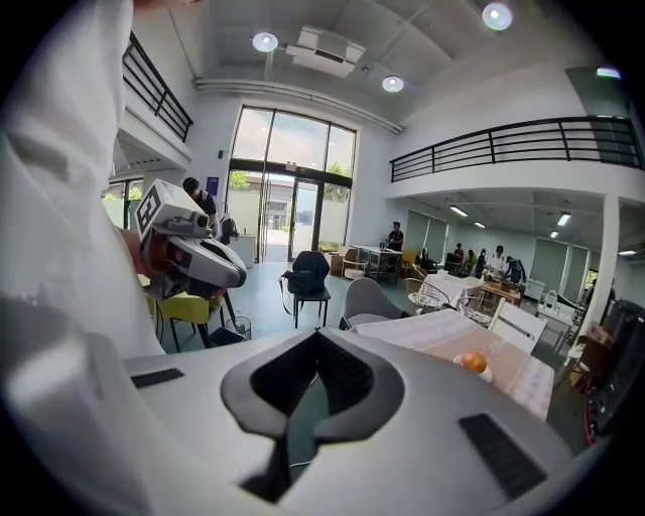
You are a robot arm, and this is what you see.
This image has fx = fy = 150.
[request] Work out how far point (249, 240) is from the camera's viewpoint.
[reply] 3330 millimetres
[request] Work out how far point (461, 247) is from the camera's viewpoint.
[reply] 5020 millimetres
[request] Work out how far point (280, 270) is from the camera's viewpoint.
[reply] 3513 millimetres
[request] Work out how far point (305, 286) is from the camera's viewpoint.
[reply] 1534 millimetres
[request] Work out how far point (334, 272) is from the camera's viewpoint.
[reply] 3684 millimetres
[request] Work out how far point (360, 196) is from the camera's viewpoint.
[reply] 4199 millimetres
